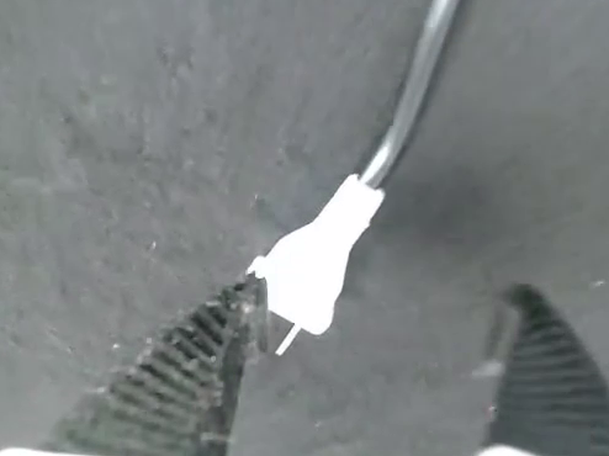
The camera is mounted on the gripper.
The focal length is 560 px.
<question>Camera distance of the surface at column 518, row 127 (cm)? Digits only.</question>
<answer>12.5</answer>
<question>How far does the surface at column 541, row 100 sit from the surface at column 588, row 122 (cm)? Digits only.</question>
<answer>1.2</answer>
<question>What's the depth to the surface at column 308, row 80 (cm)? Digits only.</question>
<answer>12.3</answer>
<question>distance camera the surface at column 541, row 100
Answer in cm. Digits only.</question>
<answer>12.1</answer>
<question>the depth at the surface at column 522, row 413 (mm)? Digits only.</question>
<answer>87</answer>
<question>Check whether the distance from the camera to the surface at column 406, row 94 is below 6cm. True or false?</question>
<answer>False.</answer>
